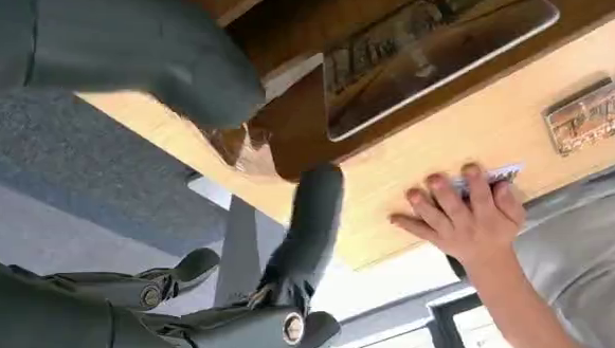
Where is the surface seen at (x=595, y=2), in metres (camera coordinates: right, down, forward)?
(0.082, -0.049, 0.145)

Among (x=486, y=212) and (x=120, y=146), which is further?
(x=120, y=146)

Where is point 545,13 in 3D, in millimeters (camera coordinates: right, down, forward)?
(50, -34, 105)

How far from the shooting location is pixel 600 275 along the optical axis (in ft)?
2.830

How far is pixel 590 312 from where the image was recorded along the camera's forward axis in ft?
2.775

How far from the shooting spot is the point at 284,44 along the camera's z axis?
0.161 m

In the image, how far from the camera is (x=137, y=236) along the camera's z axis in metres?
1.834

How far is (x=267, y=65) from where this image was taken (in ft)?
0.529

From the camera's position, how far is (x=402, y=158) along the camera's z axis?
1.428ft

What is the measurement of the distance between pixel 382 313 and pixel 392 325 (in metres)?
0.111

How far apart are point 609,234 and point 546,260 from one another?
4.34 inches

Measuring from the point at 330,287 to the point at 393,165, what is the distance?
2492 mm

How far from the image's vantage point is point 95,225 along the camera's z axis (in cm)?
169.9

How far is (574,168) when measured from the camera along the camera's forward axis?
0.532 metres

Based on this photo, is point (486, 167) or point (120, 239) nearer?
point (486, 167)

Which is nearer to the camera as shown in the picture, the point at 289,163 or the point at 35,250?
the point at 289,163

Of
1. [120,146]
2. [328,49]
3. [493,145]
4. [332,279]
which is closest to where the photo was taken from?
[328,49]

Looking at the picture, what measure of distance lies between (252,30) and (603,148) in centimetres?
46.2

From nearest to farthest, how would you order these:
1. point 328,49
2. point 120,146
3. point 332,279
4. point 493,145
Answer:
point 328,49 < point 493,145 < point 120,146 < point 332,279

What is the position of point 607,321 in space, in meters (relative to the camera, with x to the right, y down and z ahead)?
(0.512, 0.255, 0.825)

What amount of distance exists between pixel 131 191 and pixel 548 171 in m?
1.381

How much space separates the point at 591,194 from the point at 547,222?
3.47 inches

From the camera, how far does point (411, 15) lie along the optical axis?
0.139 metres
